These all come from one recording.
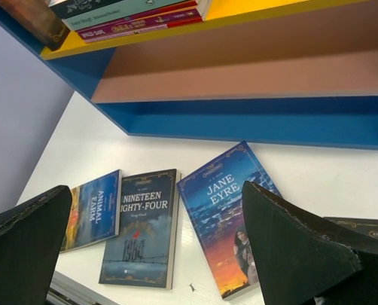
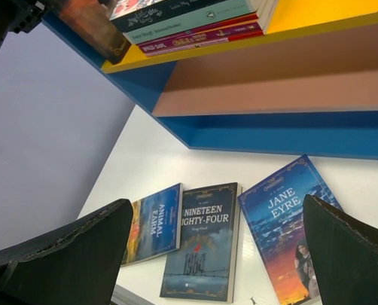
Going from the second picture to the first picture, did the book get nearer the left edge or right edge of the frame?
left edge
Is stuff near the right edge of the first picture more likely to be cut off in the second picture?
yes
